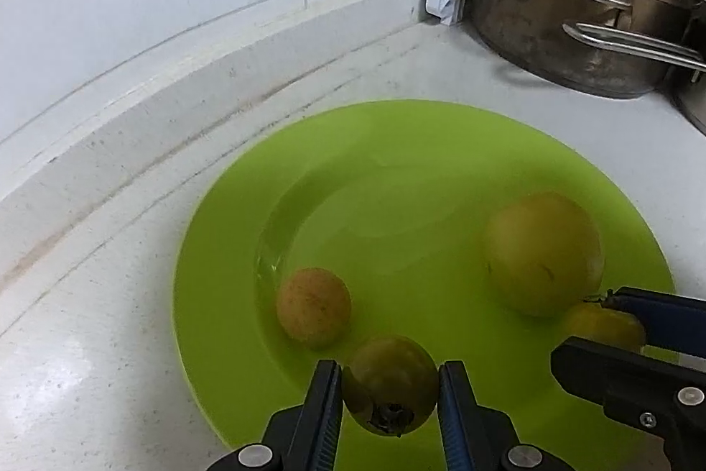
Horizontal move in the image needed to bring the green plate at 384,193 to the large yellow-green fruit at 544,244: right.
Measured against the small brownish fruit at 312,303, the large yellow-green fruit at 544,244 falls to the right in the image.
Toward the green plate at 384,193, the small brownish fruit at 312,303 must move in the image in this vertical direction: up.
